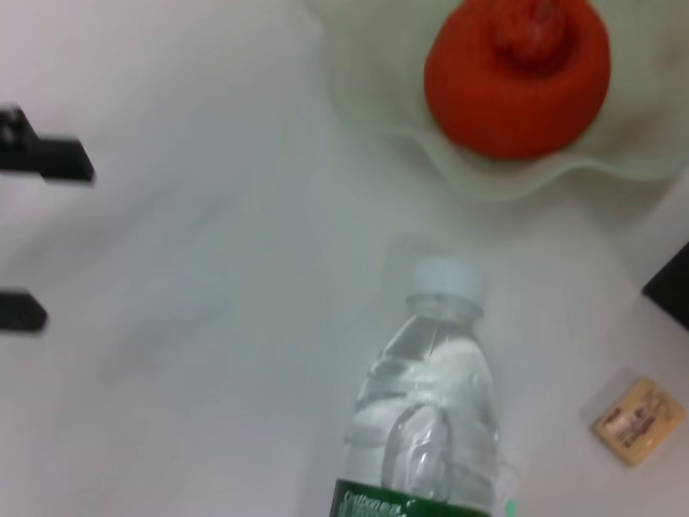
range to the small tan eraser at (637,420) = 27cm
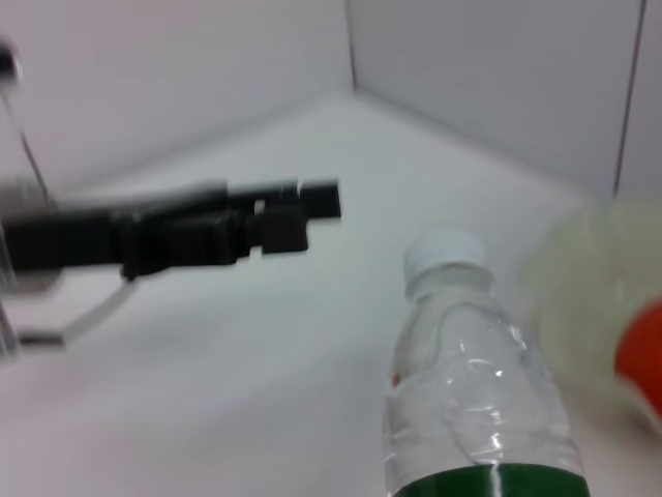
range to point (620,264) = 44cm
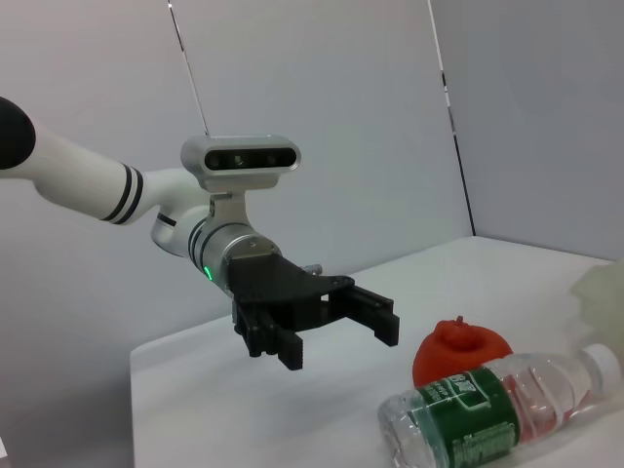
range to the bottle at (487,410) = 39cm
